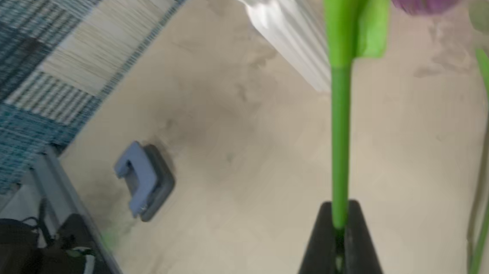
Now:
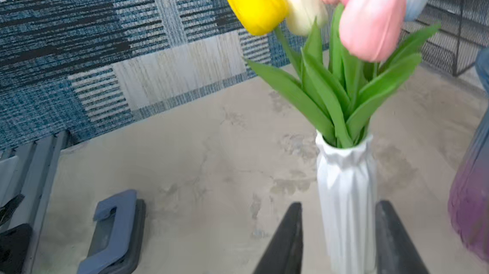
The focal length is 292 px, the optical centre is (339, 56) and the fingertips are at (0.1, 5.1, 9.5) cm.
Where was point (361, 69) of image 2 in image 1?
out of view
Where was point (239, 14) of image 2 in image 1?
out of view
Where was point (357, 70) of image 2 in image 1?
out of view
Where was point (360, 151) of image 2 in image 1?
out of view
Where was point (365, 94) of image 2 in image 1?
out of view
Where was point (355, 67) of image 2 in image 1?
out of view
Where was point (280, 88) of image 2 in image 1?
out of view
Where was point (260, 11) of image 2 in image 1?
out of view
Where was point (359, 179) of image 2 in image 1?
[286, 4]
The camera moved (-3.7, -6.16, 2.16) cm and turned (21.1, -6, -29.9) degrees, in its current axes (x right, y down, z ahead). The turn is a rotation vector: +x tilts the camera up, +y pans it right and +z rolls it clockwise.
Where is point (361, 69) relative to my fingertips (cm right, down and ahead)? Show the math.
Match in image 1: out of view, so can't triangulate
Depth ≈ 20.5 cm
Right of the camera = (x − centre x) × depth / focal length = (361 − 339) × 20.5 / 292 = 1.5 cm
Down from the camera = (y − centre y) × depth / focal length = (69 − 56) × 20.5 / 292 = 0.9 cm
Offset = (right, down, depth) − fingertips = (1.5, 0.9, 20.5) − (0.1, 5.1, 9.5) = (1.4, -4.2, 11.0) cm
Between the fingers? no
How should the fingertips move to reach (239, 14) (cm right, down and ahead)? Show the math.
Match in image 1: out of view, so can't triangulate
Depth ≈ 20.5 cm
Right of the camera ≈ -7.0 cm
Down from the camera ≈ -2.8 cm
Offset = (right, down, depth) − fingertips = (-7.0, -2.8, 20.5) − (0.1, 5.1, 9.5) = (-7.1, -7.9, 11.0) cm
Between the fingers? no
